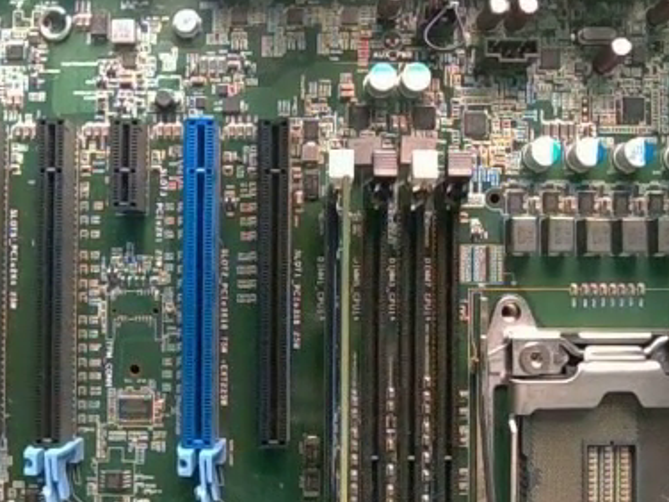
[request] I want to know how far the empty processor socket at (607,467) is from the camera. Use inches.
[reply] about 7.9 in
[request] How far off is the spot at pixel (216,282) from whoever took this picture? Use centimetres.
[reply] about 19.6 cm
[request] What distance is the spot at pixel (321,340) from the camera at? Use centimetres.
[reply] about 20.3 cm
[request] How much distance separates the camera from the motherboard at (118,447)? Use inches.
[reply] about 7.8 in
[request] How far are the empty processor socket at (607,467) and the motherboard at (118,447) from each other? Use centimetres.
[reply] about 14.1 cm
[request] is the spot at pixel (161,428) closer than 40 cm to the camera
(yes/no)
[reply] yes
